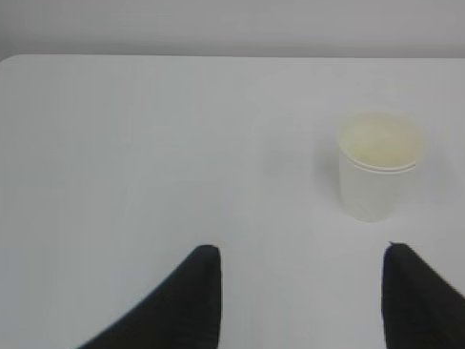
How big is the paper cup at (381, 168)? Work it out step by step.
Physical size: about 9.5 cm
Opposite edges: (381, 112), (381, 218)
Size in pixels = 218 - 112 = 106 px
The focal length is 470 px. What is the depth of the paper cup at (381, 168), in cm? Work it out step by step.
Distance = focal length * physical size / size in pixels = 470 * 9.5 / 106 = 42.1 cm
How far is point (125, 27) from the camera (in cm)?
58.8
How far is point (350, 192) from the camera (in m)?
0.41
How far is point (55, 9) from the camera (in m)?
0.57
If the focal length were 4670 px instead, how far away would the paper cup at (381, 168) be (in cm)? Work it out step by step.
Distance = focal length * physical size / size in pixels = 4670 * 9.5 / 106 = 418.5 cm
